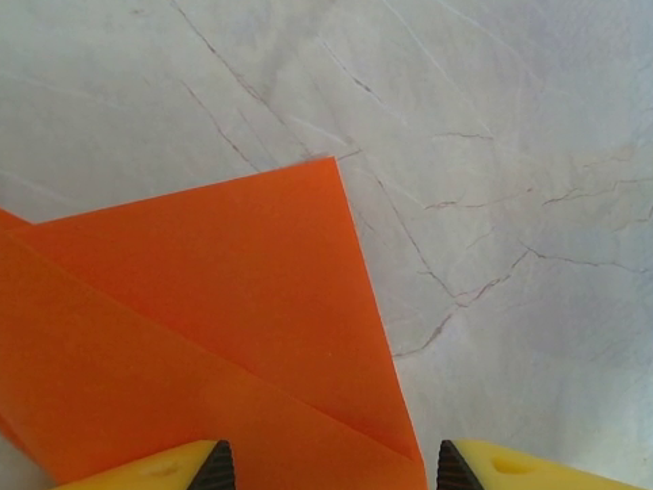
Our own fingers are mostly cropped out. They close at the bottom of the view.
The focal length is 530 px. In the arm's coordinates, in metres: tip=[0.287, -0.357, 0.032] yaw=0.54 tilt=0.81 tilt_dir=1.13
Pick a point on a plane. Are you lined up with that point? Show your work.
Plane: pixel (202, 332)
Where the gripper would land if lowered vertically: (288, 445)
Offset right in the picture ≈ -0.017 m
Offset up in the picture ≈ 0.024 m
Picture right, in the arm's axes = (cos(yaw), sin(yaw)) = (cos(0.54), sin(0.54)) = (0.858, 0.514)
Picture up, in the arm's axes = (-sin(yaw), cos(yaw)) = (-0.514, 0.858)
Move = offset right × picture right + offset up × picture up = -0.017 × (0.858, 0.514) + 0.024 × (-0.514, 0.858) = (-0.027, 0.012) m
New position = tip + move = (0.287, -0.357) + (-0.027, 0.012) = (0.260, -0.345) m
Distance to move = √((-0.027)² + 0.012²) = 0.030 m
Lined up (within 0.02 m)? 0.030 ≥ 0.02, so no
